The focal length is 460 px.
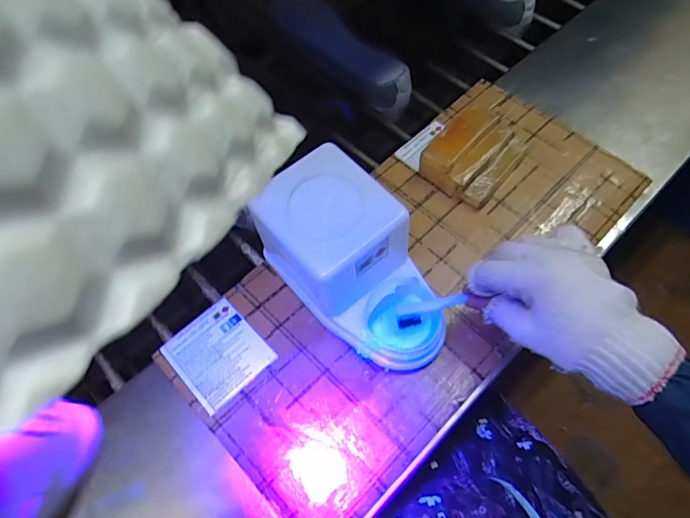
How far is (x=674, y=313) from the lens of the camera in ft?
4.002

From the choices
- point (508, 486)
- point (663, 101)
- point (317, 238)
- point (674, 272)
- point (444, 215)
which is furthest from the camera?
point (674, 272)

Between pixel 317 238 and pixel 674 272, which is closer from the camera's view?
pixel 317 238

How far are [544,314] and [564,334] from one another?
0.059 feet

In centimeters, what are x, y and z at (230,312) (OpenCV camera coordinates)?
(-11.1, 5.2, 44.7)

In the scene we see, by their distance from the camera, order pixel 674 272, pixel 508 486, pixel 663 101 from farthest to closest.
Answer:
pixel 674 272 > pixel 663 101 > pixel 508 486

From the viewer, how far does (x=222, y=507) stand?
446mm

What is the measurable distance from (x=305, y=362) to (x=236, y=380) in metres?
0.064

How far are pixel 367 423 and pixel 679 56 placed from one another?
60.3cm

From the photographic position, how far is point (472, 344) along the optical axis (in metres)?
0.415

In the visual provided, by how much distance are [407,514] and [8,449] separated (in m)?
0.363

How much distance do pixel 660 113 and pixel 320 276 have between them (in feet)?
1.560

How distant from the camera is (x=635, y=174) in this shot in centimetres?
49.5

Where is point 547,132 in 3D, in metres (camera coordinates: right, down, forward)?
(0.236, -0.148, 0.528)

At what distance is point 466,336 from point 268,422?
0.192 meters

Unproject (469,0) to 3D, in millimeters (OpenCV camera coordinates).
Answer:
(200, -416, 736)

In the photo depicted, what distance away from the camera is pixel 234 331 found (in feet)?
1.434

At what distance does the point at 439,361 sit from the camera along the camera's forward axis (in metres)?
0.407

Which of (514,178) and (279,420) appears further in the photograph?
(514,178)

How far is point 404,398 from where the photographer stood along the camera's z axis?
39.4 cm

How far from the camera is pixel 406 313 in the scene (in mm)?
385

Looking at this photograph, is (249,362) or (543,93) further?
(543,93)

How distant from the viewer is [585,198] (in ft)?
1.575
